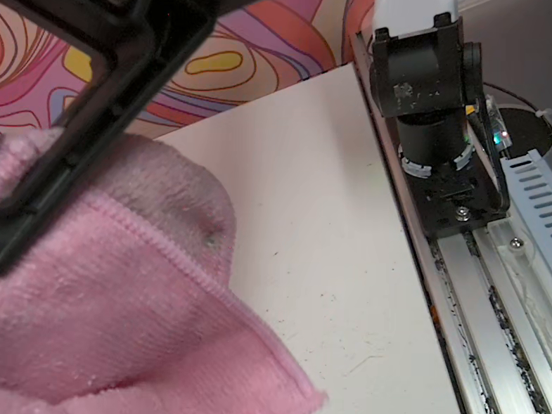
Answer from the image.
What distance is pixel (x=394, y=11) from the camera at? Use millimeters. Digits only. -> 415
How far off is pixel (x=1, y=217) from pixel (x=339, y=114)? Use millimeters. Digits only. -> 557
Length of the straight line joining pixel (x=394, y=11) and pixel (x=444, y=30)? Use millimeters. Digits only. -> 42
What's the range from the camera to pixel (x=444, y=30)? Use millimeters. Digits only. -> 409
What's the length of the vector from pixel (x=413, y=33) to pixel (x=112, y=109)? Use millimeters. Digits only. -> 355
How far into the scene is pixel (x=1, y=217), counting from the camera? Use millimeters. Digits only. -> 103
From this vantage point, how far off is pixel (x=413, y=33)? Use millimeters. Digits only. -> 416
